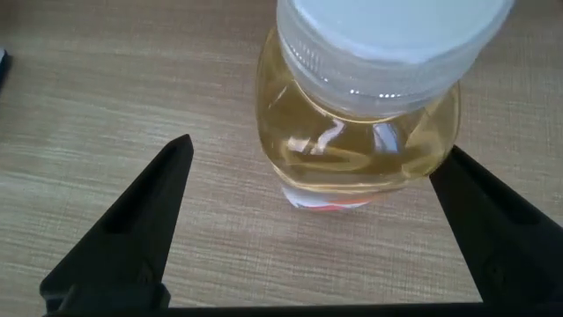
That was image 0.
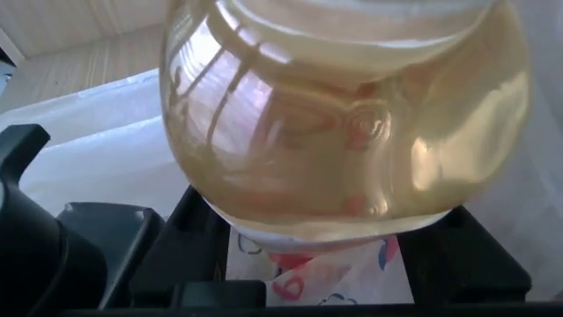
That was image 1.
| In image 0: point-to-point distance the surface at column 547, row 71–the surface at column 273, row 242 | 258 mm. |
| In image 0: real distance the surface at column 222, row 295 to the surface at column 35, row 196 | 163 mm. |
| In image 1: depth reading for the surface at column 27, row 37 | 407 mm. |
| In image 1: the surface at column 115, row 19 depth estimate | 437 mm. |
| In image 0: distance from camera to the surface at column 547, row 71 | 231 mm. |
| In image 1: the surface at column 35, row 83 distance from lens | 308 mm. |
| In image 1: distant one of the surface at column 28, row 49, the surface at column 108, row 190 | The surface at column 28, row 49. |
